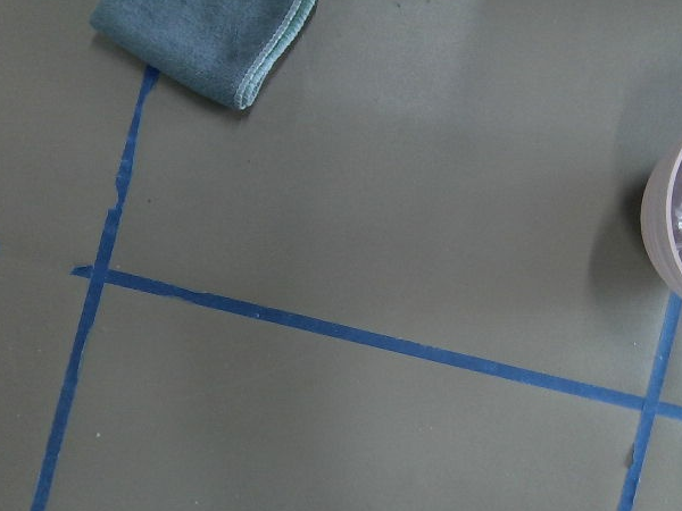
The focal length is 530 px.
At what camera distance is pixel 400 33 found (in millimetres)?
370

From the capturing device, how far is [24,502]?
1.191 ft

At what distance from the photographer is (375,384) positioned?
36.8cm

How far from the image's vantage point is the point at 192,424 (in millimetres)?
365

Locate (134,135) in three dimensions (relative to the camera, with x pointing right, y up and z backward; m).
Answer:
(-0.142, 0.083, -0.367)

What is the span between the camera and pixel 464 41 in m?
0.37

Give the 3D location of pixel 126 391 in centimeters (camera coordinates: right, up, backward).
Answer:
(-14.8, -9.4, -36.5)

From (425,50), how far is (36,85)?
0.27m

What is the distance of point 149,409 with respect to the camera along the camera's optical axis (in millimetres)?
365

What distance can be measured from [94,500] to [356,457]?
0.18m

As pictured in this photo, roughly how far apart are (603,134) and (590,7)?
3.62 inches

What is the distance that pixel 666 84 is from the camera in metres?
0.37

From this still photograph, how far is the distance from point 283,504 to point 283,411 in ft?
0.21

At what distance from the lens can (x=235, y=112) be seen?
1.206 feet

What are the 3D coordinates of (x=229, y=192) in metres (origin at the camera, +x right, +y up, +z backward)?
(-0.078, 0.044, -0.367)

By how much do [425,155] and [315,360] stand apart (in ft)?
0.54

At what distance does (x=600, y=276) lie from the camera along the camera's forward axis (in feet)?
1.22

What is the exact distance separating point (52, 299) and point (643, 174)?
424 millimetres
